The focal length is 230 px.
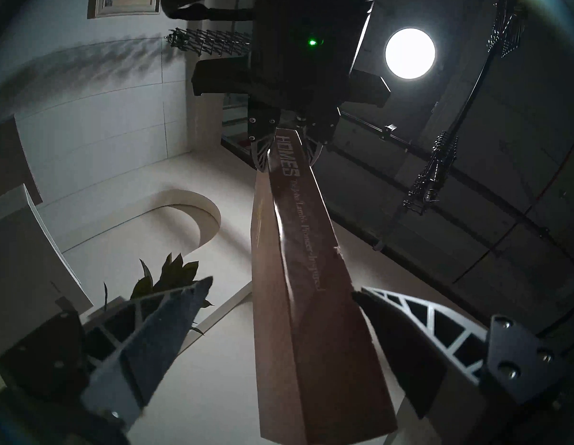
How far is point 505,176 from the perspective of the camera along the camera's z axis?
291.1 cm

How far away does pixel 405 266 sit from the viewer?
2.206 meters

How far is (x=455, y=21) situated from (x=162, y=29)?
3547mm

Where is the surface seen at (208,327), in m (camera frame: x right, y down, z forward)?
(-0.534, 0.717, 1.523)

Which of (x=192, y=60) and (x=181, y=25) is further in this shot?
(x=192, y=60)

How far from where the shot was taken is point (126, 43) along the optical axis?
148.9 centimetres

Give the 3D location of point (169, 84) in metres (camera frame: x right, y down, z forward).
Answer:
(-1.110, -1.312, 2.011)

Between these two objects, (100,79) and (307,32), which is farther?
(100,79)

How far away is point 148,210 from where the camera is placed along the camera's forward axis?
2.149m

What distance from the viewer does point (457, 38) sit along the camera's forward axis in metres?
2.472

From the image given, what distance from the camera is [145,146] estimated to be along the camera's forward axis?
2182 mm

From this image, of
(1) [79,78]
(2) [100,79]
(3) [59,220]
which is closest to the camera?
(1) [79,78]

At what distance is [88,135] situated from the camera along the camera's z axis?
5.459ft

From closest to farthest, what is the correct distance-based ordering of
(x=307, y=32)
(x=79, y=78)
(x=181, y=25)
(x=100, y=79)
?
(x=307, y=32)
(x=79, y=78)
(x=100, y=79)
(x=181, y=25)

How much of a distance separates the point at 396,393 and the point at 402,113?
359.8cm

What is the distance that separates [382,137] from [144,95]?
207.8 centimetres

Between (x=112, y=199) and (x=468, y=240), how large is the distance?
4.634 meters

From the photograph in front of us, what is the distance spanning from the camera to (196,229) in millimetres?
2151

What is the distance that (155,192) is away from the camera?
210.1 cm

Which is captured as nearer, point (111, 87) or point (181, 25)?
point (111, 87)

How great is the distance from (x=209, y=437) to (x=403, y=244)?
3929mm

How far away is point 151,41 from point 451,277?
5.074 m

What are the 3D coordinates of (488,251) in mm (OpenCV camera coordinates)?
(3079, 433, 3141)
